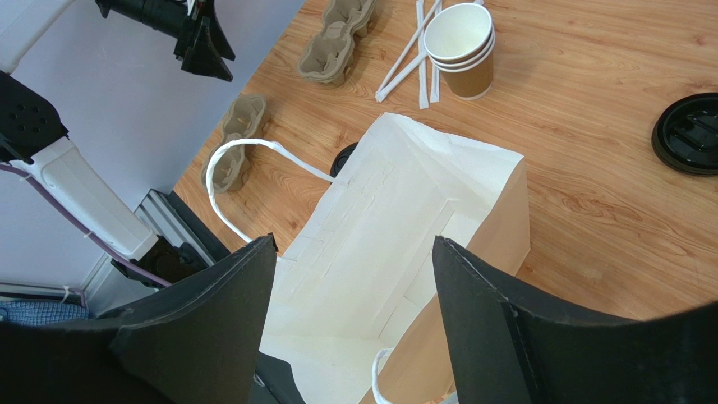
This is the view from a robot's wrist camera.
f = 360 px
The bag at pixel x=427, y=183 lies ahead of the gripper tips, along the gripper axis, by 18.6 cm.
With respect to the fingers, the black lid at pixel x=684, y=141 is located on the right.
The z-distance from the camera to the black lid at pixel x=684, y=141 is 39.2 cm.
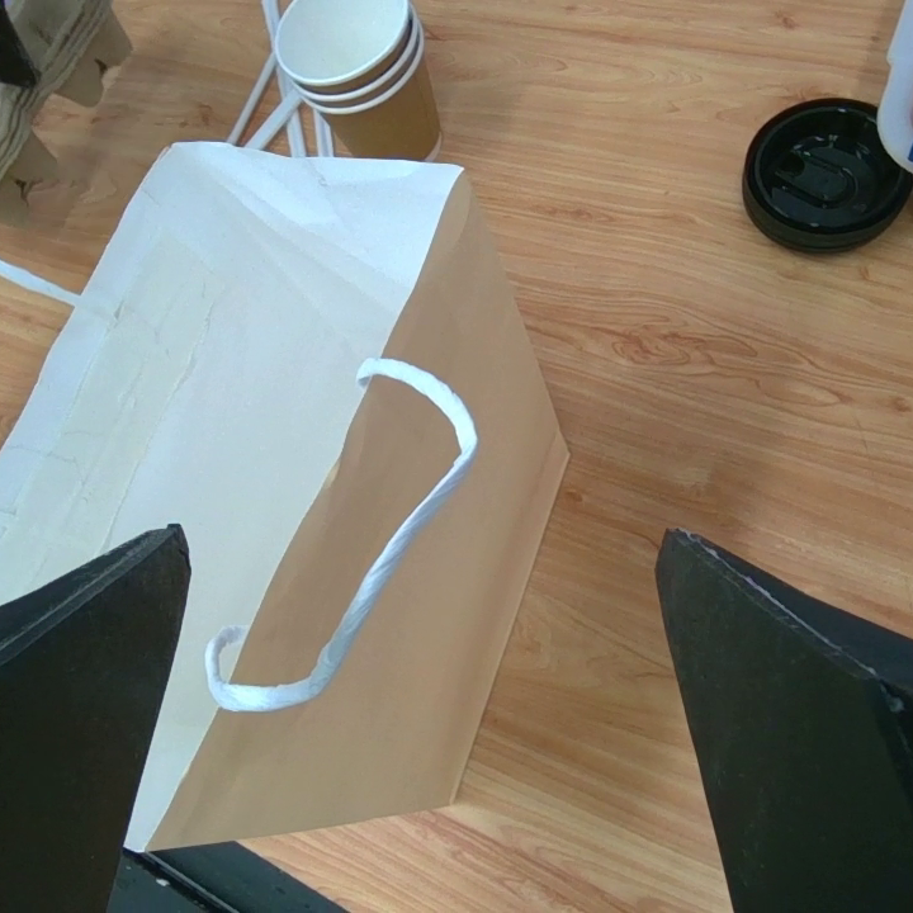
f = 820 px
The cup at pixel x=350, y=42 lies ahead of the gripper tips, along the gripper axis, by 41.8 cm.
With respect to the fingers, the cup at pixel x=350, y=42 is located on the left.
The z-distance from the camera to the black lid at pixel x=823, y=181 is 47.1 cm.
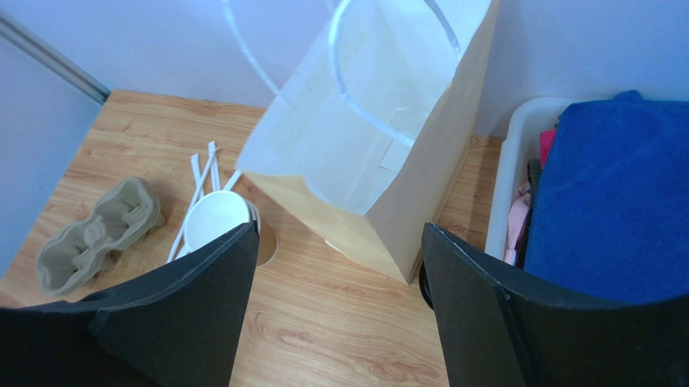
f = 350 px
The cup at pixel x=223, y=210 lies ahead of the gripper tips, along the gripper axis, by 16.9 cm.
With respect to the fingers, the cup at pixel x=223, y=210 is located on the left.
